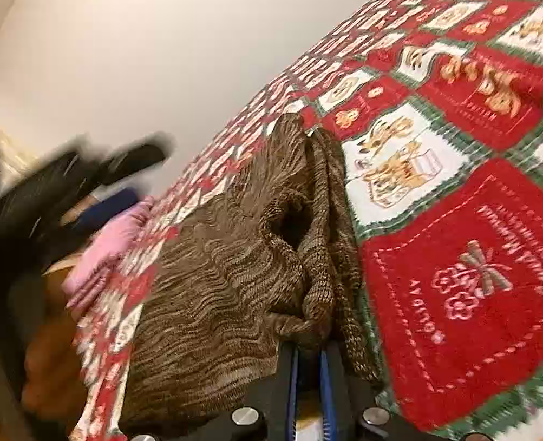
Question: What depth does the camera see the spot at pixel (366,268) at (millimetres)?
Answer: 151 millimetres

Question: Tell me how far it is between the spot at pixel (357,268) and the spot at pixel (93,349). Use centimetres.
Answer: 67.0 centimetres

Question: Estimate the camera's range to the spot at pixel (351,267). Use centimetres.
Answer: 15.1 centimetres

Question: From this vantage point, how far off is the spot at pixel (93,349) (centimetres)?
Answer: 60.4 centimetres

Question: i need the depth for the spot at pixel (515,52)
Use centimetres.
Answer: 16.8 centimetres

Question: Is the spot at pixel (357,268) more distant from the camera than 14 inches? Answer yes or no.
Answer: No

